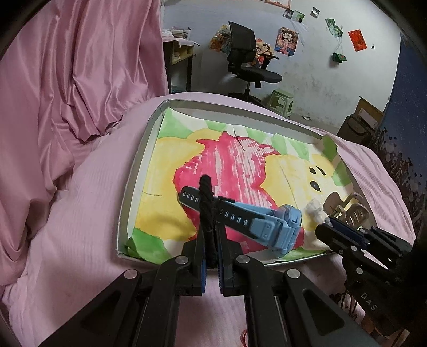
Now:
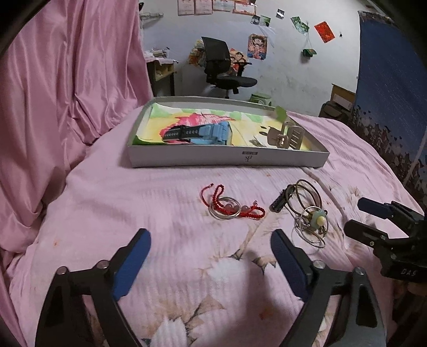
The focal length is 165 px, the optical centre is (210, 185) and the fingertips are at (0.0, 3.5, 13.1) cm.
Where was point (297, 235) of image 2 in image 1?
out of view
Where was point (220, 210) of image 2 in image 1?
out of view
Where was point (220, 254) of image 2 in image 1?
out of view
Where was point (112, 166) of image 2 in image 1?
[100, 258]
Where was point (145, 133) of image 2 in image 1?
[149, 179]
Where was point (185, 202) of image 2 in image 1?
out of view
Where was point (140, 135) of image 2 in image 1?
[141, 187]
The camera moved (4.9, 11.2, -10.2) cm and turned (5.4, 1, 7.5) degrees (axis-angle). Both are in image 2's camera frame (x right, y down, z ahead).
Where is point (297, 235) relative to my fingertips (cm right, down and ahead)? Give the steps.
Same point in image 1: out of view, so can't triangulate
Depth ≈ 15.3 cm
Right of the camera ≈ 9.2 cm
Down from the camera ≈ 5.3 cm
From the fingertips = (right, down, depth) − fingertips = (9.2, 5.3, 15.3) − (0.0, 3.5, 13.1) = (9.2, 1.8, 2.2) cm
Between the fingers? no
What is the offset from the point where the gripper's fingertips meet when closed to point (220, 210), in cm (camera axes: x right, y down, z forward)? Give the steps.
Same point in image 1: out of view, so can't triangulate
Depth ≈ 16.1 cm
Right of the camera = (x − centre x) × depth / focal length = (220 − 210) × 16.1 / 165 = 1.0 cm
Down from the camera = (y − centre y) × depth / focal length = (210 − 185) × 16.1 / 165 = 2.4 cm
From the fingertips = (right, down, depth) − fingertips = (1.0, 2.4, 16.1) − (0.0, 3.5, 13.1) = (1.0, -1.1, 3.0) cm
Between the fingers? no
